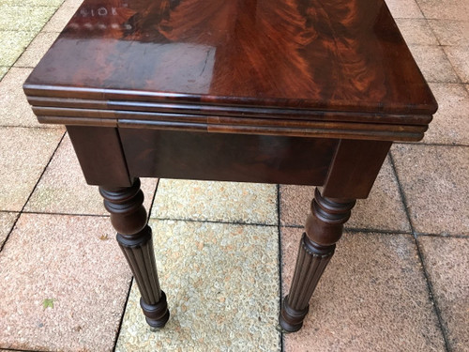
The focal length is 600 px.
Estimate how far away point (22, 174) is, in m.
2.45
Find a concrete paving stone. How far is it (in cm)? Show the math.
Pixel: (73, 188)
Edges: (37, 185), (154, 193)
Size in the image = √((154 - 37)² + (193 - 185)²) = 117 px
Physical size ≈ 46.0 cm
Distance from the camera = focal length × physical size / size in the image = 600 × 46.0 / 117 = 235.9 cm
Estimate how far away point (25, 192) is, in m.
2.37
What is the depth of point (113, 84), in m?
1.23
